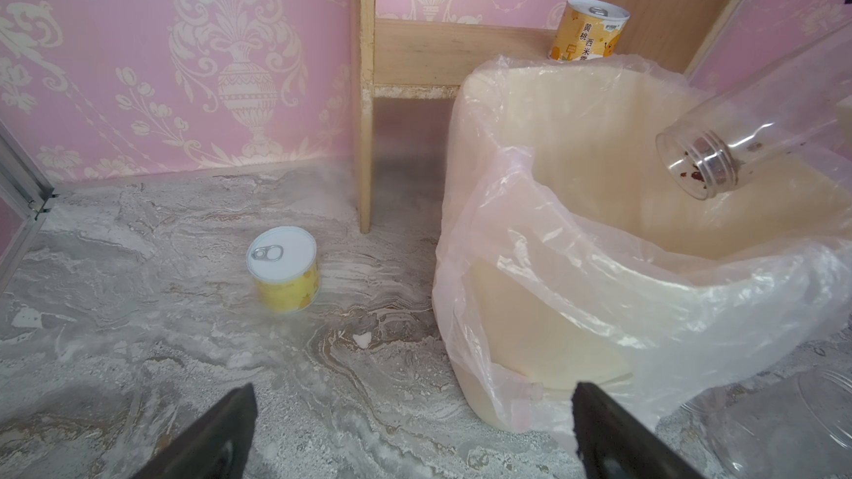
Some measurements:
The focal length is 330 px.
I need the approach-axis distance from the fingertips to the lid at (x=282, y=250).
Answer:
about 0.255 metres
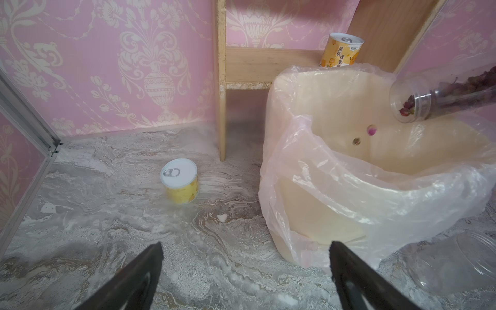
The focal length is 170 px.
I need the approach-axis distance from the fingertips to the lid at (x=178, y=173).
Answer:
about 0.250 metres
